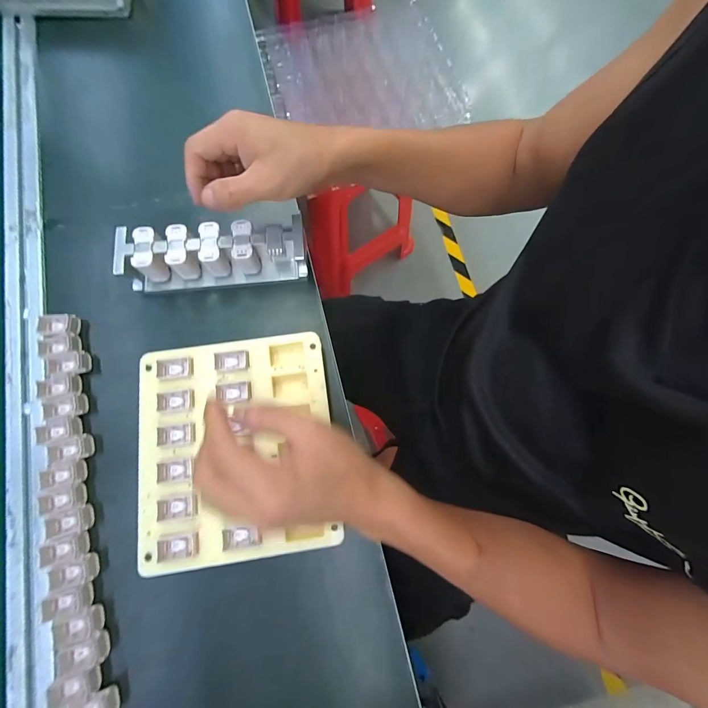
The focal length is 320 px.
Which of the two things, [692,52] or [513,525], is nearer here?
[692,52]

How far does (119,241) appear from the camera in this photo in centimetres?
32.3

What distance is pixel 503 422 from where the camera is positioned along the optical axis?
316 millimetres

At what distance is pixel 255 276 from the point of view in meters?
0.358

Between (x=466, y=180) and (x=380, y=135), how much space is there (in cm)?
10.2

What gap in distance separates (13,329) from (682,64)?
57.5 centimetres

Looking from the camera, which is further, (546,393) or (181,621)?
(181,621)

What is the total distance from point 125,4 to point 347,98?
1.317 ft

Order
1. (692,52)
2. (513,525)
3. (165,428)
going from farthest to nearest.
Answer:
(165,428) → (513,525) → (692,52)

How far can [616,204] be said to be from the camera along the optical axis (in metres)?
0.185

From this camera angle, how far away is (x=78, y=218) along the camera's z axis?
382 mm

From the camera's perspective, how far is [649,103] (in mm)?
169

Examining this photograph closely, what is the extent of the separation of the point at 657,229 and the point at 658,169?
30 millimetres

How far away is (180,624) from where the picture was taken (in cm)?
44.0

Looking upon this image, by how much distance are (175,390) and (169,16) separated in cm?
59.6

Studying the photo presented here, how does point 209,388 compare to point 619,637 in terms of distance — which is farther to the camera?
point 209,388

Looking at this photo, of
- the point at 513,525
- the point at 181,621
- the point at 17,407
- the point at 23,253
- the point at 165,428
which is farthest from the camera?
the point at 181,621

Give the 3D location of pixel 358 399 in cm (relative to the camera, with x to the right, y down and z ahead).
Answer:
(0.7, 7.6, 53.3)

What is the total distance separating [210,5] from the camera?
1.671ft

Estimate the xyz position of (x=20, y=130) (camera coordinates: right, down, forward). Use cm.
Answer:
(-43.6, -29.2, 41.9)

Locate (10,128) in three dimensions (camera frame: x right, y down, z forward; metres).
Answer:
(-0.458, -0.301, 0.427)

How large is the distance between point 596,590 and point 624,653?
38 mm

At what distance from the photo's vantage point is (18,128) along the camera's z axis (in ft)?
1.386
